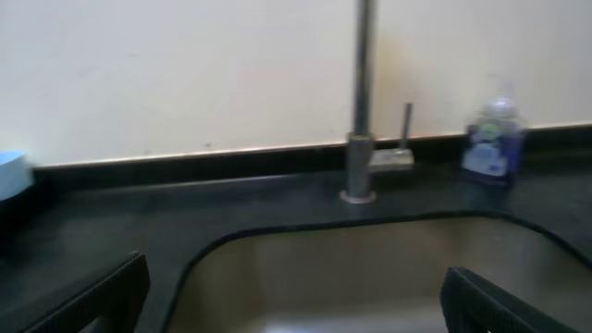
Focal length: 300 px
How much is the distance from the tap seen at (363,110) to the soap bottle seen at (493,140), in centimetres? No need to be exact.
22cm.
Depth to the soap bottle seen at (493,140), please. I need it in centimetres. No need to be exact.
46cm.
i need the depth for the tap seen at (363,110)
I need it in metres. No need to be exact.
0.41m.
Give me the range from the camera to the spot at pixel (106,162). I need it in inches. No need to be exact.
19in.
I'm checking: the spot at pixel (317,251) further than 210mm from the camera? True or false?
True.
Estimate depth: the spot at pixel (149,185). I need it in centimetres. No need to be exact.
51cm.
